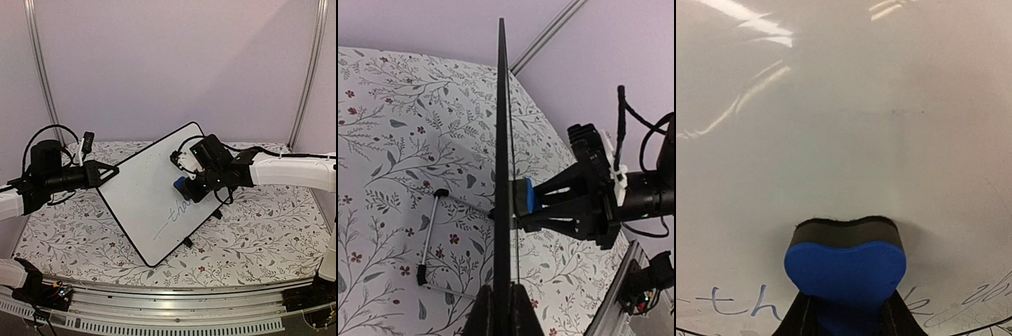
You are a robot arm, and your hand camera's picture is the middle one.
[request] What is the distance between the board seen at (x=502, y=133) and the spot at pixel (x=563, y=123), measured point to point? Report lengths in metres. A rough figure will do.
[reply] Approximately 0.77 metres.
[request] Say the depth of the board seen at (x=502, y=133). Report lengths in metres. A rough figure will do.
[reply] The board seen at (x=502, y=133) sits about 0.14 metres away.
[request] Is it the spot at pixel (x=563, y=123) or the spot at pixel (x=589, y=249) that's farther from the camera?
[reply] The spot at pixel (x=563, y=123) is the farther one.
[request] Give me the range from the camera to the spot at pixel (x=556, y=181). Report lengths in metres. A rough figure will do.
[reply] Around 0.29 metres.
[request] Please tell me the depth of the spot at pixel (x=525, y=279) as seen from the camera. Report lengths in metres. A rough figure will do.
[reply] The camera is 0.41 metres from the spot at pixel (x=525, y=279).
